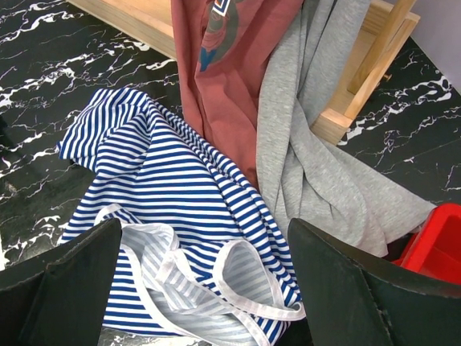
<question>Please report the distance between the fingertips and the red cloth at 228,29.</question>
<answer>About 250 mm.</answer>
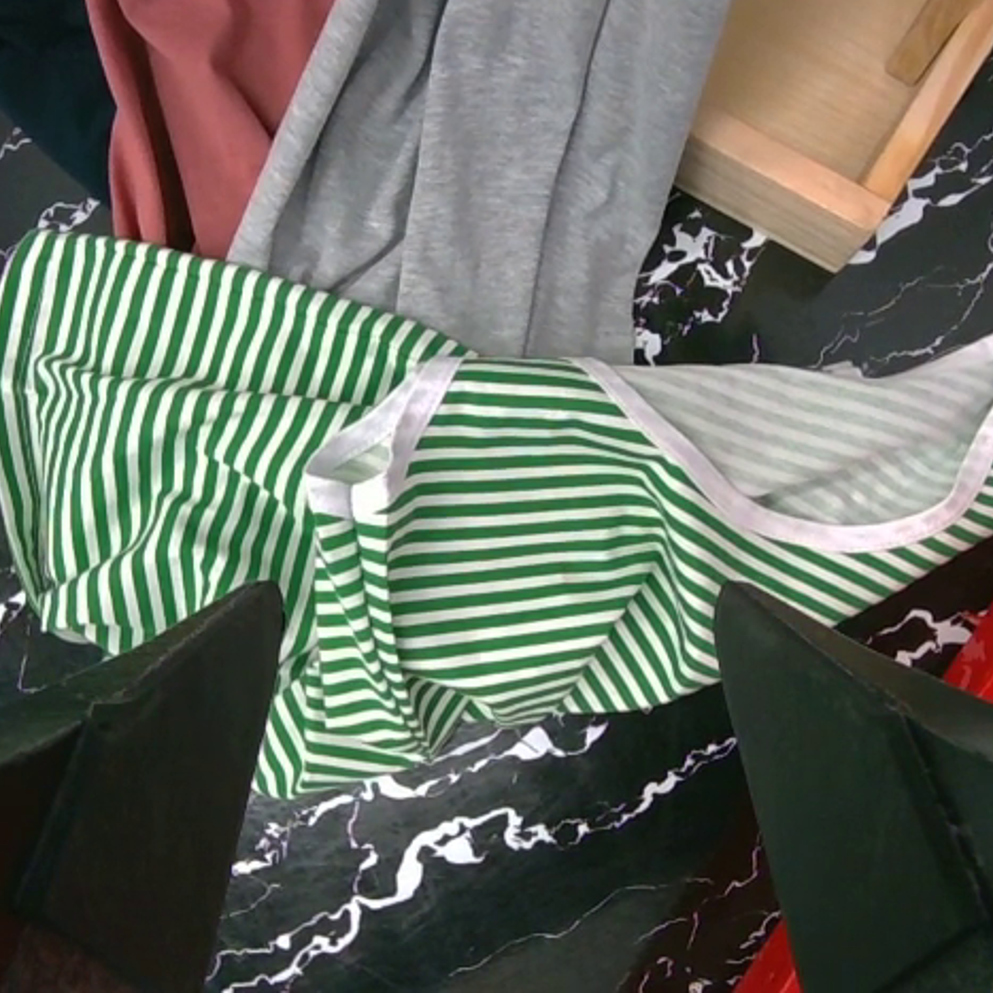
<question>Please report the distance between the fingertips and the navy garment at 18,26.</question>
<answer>About 379 mm.</answer>
